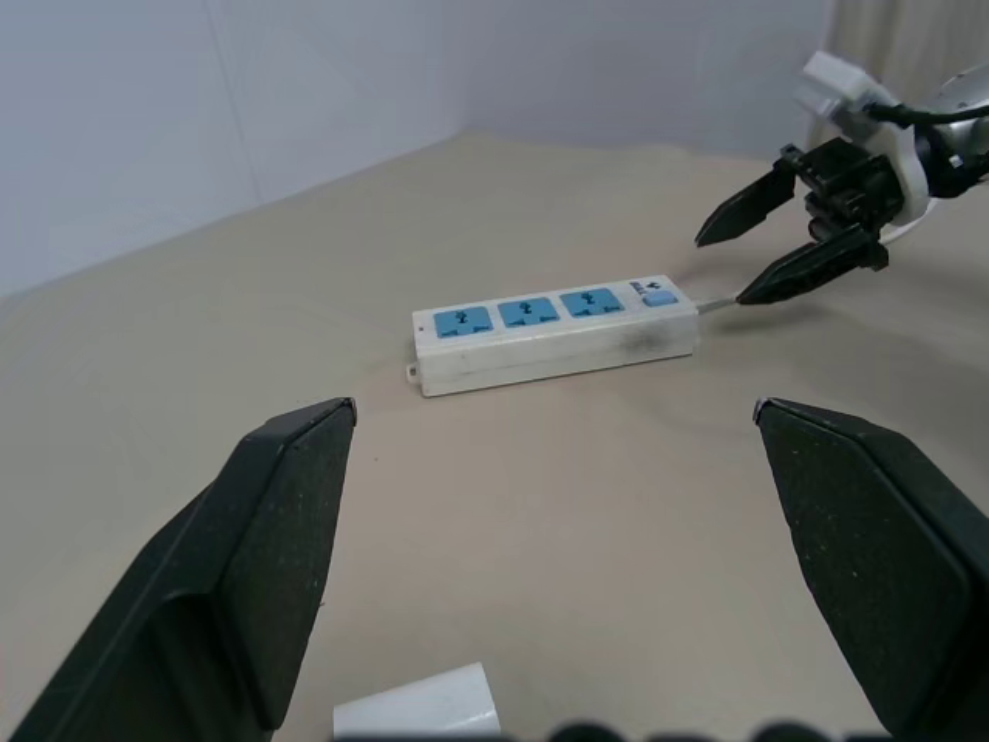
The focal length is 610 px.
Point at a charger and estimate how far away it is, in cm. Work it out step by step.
Location: (419, 718)
Edge pixels: (348, 702), (493, 702)
Apparent span = 493 - 348 = 145 px
Actual span ≈ 4.6 cm
Depth = focal length × actual span / apparent span = 610 × 4.6 / 145 = 19.4 cm
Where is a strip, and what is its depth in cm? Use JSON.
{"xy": [550, 328], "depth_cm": 36.7}
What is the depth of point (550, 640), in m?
0.224
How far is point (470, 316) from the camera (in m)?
0.391
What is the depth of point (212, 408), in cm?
37.0
